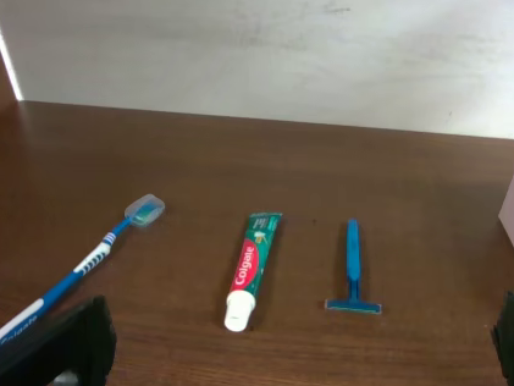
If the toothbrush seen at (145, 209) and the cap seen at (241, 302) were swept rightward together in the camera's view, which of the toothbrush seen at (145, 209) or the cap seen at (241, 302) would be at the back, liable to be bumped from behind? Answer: the toothbrush
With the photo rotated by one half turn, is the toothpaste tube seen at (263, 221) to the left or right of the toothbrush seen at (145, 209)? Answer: left
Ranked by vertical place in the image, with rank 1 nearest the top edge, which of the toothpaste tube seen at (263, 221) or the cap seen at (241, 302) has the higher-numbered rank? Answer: the cap
